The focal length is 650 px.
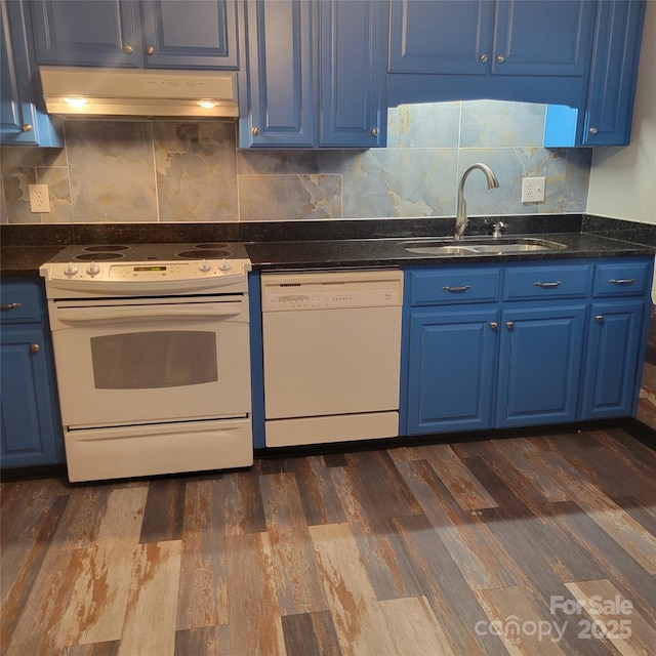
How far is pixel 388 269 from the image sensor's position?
272cm

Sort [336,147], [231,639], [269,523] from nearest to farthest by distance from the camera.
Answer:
[231,639]
[269,523]
[336,147]

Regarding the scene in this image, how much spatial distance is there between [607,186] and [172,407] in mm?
2383

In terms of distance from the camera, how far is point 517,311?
9.46 feet

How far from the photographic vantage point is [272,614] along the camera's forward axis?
6.31 ft

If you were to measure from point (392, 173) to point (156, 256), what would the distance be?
1226 millimetres

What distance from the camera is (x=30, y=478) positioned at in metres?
2.69

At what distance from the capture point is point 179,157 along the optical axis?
3000mm

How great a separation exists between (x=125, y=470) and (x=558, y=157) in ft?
8.48

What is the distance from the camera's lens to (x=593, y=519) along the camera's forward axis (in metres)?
2.41

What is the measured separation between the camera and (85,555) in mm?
2203

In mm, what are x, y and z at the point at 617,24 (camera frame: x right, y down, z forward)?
(1299, -1363, 2926)

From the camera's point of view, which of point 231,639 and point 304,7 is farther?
point 304,7

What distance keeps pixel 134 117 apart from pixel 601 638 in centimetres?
265

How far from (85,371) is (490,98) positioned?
2078 mm

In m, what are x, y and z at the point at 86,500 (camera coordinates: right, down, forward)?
(-0.94, 0.67, 2.55)

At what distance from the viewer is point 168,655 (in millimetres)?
1763

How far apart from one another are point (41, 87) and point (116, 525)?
1.69m

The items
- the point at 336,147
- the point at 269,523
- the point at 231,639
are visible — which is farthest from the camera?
the point at 336,147

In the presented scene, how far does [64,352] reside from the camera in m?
2.49

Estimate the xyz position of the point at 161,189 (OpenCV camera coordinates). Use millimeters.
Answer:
(-771, -643, 3020)

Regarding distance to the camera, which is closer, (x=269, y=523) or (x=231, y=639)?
(x=231, y=639)
